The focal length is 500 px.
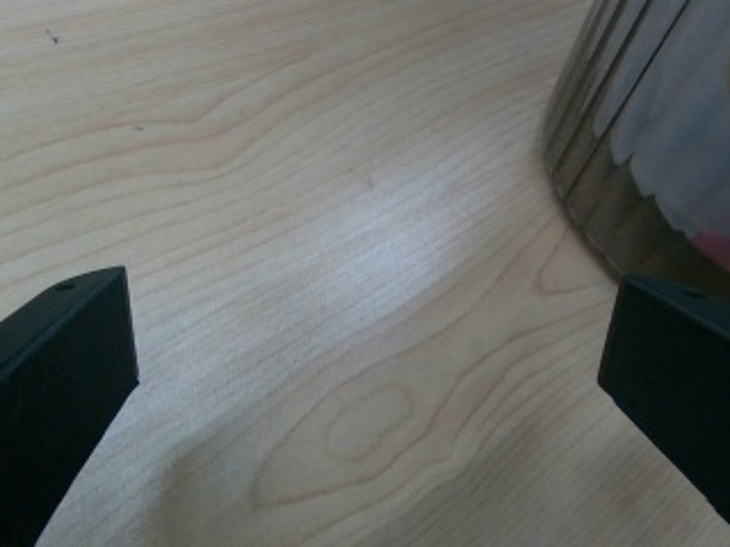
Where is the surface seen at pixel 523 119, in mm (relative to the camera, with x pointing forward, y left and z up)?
(196, -60, 59)

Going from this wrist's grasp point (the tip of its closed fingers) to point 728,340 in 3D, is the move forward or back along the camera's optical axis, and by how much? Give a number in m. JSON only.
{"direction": "back", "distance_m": 0.041}

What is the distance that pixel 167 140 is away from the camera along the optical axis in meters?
0.163

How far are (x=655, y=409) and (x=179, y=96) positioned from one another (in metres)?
0.171

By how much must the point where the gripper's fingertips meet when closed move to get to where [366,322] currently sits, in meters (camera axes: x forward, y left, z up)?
(0.021, -0.001, -0.006)

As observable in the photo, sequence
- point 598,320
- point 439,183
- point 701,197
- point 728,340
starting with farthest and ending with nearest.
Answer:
point 439,183 > point 598,320 > point 701,197 > point 728,340

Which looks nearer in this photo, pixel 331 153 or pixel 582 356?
pixel 582 356

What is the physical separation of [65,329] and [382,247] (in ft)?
0.320

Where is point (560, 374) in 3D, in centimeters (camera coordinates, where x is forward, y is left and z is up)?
(13.5, -5.1, -2.7)

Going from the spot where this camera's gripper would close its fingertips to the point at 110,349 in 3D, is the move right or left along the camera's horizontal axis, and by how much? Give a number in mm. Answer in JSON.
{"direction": "left", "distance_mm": 41}

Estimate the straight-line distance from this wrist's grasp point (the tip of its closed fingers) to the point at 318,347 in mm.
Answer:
22

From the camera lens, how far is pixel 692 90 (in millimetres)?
123

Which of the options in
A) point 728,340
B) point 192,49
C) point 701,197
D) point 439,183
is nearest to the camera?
point 728,340

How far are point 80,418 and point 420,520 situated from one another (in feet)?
0.245

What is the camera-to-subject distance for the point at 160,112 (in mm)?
170

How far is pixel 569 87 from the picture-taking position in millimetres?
172

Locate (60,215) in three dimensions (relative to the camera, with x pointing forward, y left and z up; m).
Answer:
(0.139, 0.091, 0.017)

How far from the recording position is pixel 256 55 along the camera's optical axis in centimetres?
19.8

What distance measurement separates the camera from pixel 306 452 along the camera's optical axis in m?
0.113

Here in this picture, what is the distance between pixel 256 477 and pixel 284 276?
5.4cm

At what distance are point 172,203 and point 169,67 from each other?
72 millimetres

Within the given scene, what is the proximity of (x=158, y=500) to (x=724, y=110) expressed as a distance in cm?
15.2

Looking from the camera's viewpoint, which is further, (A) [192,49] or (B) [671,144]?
(A) [192,49]

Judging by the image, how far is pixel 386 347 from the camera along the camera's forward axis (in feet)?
0.431

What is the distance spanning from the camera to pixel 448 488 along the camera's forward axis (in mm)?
114

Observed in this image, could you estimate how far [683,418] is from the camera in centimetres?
8.0
